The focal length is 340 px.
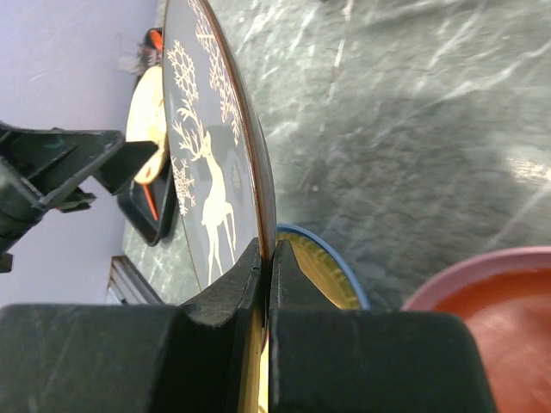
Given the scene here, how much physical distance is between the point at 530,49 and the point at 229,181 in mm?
191

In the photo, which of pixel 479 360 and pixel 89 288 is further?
pixel 89 288

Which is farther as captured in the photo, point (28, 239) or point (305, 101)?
point (28, 239)

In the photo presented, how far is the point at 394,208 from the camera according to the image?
0.253 meters

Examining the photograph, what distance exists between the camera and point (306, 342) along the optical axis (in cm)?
3.2

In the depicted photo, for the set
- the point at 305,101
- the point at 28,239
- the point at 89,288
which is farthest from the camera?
the point at 89,288

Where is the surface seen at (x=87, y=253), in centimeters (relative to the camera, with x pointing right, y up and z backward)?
(-41.7, -10.4, -72.0)

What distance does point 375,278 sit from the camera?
0.261 meters

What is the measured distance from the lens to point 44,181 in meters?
0.280

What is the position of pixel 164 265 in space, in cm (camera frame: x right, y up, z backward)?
(-19.3, -10.0, -55.7)

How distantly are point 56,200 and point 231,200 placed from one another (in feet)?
0.581

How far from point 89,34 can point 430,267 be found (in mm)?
705

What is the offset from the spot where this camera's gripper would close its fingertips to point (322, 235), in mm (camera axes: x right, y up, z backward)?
(42, -9, -155)

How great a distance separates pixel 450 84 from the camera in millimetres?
227

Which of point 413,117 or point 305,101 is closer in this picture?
point 413,117

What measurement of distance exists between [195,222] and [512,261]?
212 mm

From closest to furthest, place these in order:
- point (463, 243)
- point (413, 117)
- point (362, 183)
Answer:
point (463, 243)
point (413, 117)
point (362, 183)

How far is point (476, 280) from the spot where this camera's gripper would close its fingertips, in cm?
11.8

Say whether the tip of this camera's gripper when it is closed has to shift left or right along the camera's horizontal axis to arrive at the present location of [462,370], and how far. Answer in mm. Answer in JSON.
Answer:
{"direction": "right", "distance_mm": 22}

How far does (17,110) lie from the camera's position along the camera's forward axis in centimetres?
58.5

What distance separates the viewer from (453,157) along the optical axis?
0.730 feet

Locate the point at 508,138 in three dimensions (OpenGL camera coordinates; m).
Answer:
(0.135, 0.039, -0.200)

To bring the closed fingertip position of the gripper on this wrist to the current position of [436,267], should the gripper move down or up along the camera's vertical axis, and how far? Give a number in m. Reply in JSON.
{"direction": "down", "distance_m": 0.024}

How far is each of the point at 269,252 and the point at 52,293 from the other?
76.2 cm

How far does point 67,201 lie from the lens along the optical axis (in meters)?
0.302

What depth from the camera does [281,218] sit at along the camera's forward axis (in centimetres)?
34.6

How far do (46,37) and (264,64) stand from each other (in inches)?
18.21
